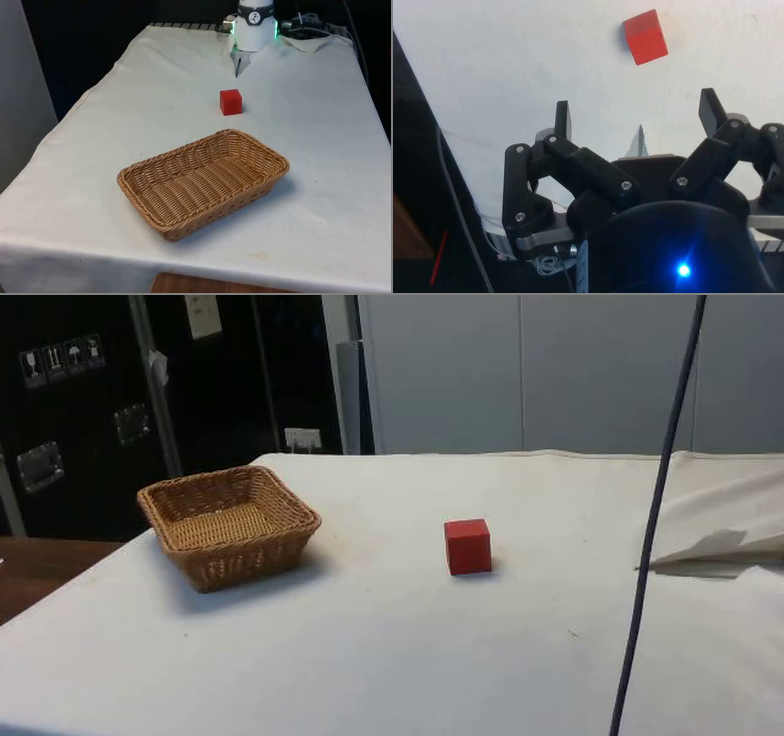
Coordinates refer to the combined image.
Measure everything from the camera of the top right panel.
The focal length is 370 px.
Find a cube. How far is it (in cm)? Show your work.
Position in the image: (646, 38)
Endpoints: (637, 16), (653, 60)
Apparent size = √((653 - 637)² + (60 - 16)²) = 47 px
True size ≈ 6.8 cm
Depth = focal length · true size / apparent size = 370 · 6.8 / 47 = 53.5 cm
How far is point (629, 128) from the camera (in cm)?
70.9
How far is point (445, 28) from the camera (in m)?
0.562
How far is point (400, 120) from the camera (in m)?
1.466
